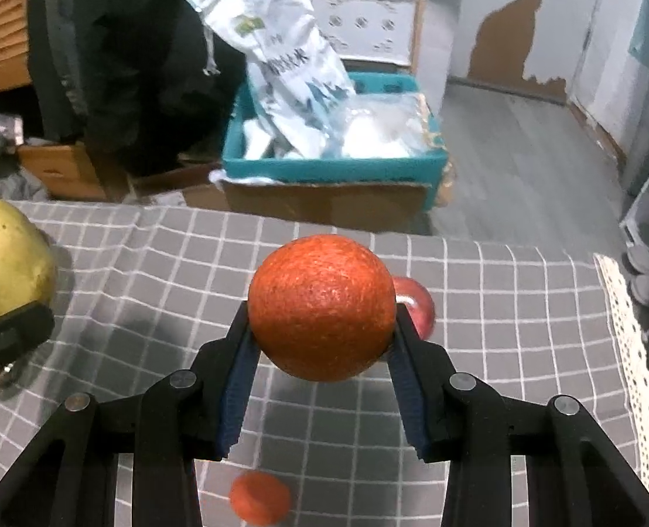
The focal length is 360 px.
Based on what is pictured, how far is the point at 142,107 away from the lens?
0.59m

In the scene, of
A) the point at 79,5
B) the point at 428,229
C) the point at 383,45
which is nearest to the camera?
the point at 79,5

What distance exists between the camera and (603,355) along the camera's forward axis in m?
0.30

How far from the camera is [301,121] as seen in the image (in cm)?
57.0

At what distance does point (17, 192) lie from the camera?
2.506 feet

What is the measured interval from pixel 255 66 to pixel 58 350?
1.588ft

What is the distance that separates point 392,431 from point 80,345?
0.31m

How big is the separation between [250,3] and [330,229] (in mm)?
382

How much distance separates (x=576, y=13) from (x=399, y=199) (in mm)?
1511

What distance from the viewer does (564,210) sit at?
980 mm

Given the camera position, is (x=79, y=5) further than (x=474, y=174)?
No

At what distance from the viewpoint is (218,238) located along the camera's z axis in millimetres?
393

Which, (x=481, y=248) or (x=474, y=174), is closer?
(x=481, y=248)

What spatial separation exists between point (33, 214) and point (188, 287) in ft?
1.01

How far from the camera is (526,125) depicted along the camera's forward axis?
1.28 m

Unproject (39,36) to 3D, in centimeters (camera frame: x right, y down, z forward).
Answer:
(-57.2, -42.8, 43.7)

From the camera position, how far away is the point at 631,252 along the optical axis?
825 millimetres

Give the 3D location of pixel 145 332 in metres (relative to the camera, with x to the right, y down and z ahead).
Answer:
(-0.176, 0.073, 0.324)

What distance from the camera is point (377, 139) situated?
554mm

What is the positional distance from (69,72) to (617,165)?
1897 millimetres

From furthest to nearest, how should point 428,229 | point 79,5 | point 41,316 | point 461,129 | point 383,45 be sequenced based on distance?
point 461,129, point 428,229, point 383,45, point 79,5, point 41,316

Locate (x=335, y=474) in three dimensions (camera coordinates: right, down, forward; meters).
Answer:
(0.009, 0.180, 0.271)

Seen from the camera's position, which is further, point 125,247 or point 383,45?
point 383,45
